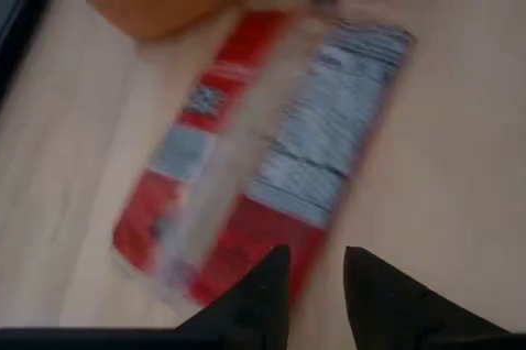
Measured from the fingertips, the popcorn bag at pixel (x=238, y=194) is 6 cm away.
